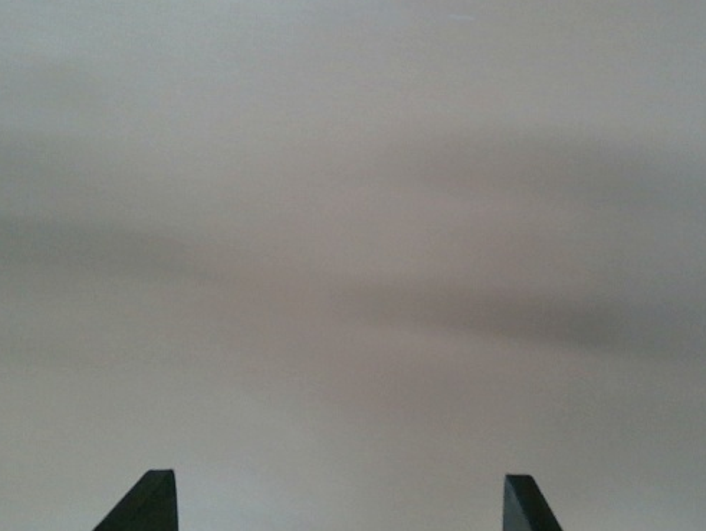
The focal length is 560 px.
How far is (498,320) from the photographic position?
39.4cm

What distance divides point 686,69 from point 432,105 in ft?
0.497

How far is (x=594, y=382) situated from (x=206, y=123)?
0.330 meters

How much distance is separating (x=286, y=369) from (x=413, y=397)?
10.0cm

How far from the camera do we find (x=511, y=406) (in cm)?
41.8

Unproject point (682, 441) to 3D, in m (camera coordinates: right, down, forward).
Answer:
(0.254, 0.136, 0.411)

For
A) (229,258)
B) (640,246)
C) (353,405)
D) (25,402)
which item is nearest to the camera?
(640,246)

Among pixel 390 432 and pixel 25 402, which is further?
pixel 25 402

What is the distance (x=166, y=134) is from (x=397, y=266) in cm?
17.8

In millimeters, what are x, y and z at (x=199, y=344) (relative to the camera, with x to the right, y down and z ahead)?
(-118, 61, 432)

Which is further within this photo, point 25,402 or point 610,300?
point 25,402

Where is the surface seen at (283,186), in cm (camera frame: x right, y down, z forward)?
(-4.6, -5.3, 37.8)

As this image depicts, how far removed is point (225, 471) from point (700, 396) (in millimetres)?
384

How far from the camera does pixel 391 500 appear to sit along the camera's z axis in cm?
46.5

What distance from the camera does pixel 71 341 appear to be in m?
0.446

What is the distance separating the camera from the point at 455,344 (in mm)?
405

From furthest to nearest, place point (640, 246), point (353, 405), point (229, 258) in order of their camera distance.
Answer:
point (353, 405) → point (229, 258) → point (640, 246)

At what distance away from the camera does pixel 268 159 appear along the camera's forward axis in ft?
1.223

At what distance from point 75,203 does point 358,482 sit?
0.308 m

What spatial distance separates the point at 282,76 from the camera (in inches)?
13.89

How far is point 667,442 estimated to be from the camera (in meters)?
0.413

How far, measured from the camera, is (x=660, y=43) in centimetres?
31.7

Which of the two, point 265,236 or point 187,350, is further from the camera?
point 187,350
